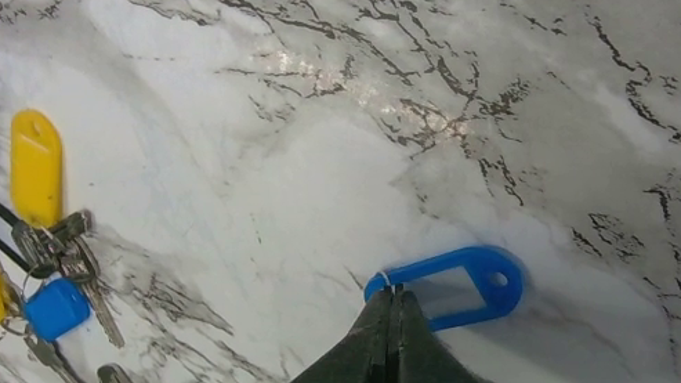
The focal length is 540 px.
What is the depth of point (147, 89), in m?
0.168
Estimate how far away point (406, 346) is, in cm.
10.2
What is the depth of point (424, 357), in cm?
9.7
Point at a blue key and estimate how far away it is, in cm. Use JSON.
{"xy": [58, 307], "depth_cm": 23.7}
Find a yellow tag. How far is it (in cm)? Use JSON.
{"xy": [36, 148], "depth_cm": 19.8}
